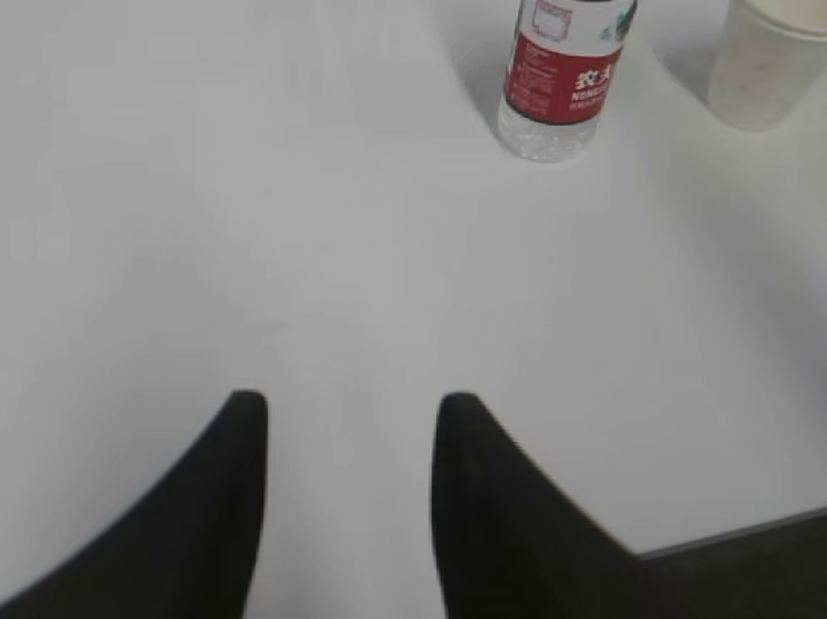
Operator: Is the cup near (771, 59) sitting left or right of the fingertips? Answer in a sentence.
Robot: Compared with the jaws, the cup near (771, 59) is off to the right.
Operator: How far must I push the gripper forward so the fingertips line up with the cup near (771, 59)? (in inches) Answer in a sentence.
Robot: Only counting the approach direction, the cup near (771, 59) is forward of the fingertip plane by 14.0 in.
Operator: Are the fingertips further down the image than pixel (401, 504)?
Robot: No.
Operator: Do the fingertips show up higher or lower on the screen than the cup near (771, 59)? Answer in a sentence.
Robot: In the photo, the fingertips appear lower than the cup near (771, 59).
